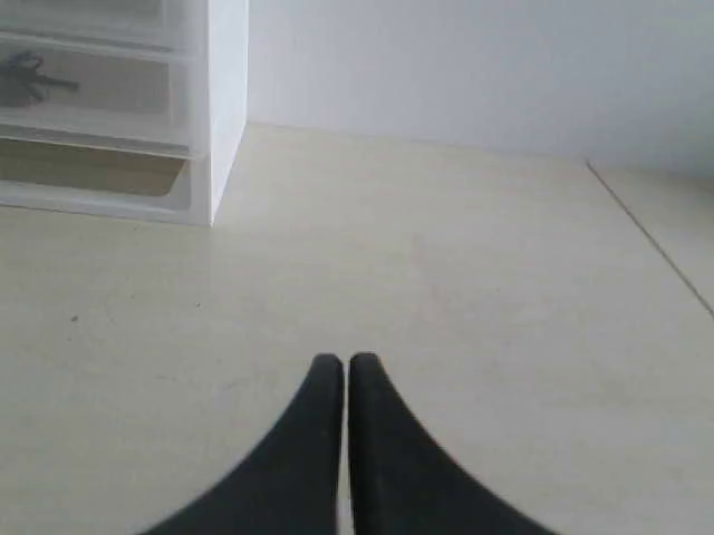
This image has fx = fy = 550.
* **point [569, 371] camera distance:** 37.4 centimetres
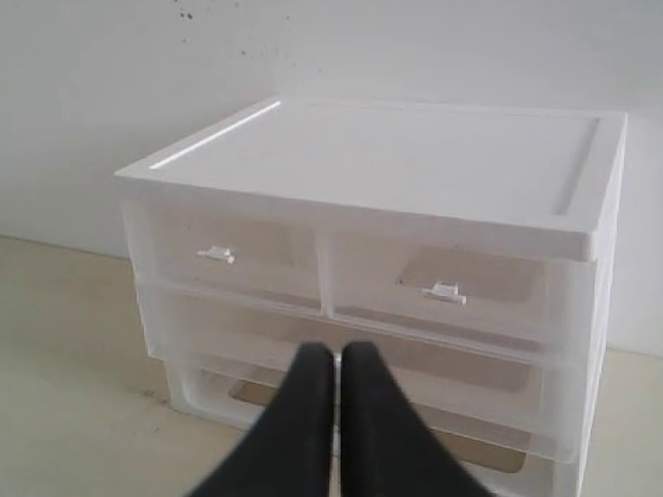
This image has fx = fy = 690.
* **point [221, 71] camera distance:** 73.3 centimetres
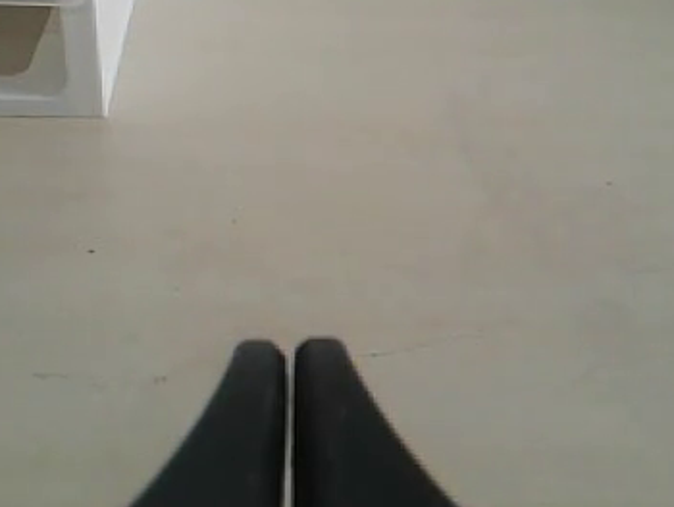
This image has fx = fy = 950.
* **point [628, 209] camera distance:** 42.2 centimetres
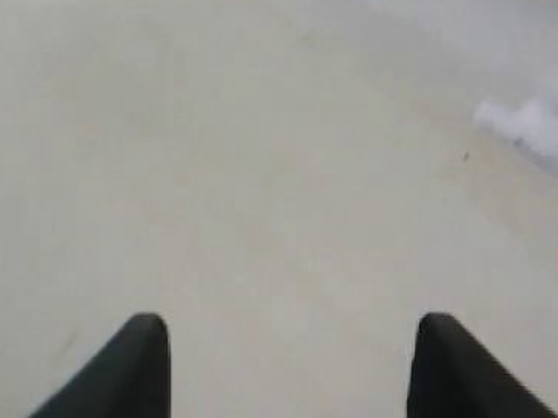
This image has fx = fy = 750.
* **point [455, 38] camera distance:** 27.6 centimetres
